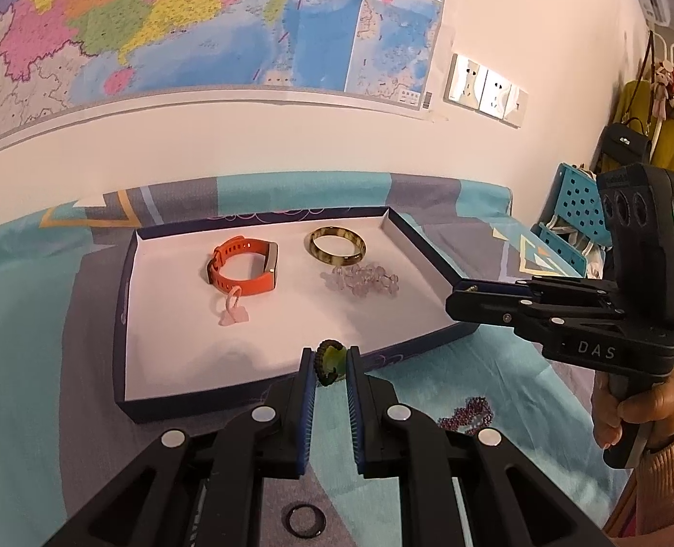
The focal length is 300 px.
how far away is pixel (428,341) from the camera in this shot
(Unit: cm)
About 21.9 centimeters from the camera.
Compute the depth of pixel (421,390) in camera coordinates. (Unit: cm)
Approximately 20.5 centimeters.
Any idea how far pixel (421,390) is from pixel (368,209)? (Unit: cm)
Close to 22.3 centimeters.
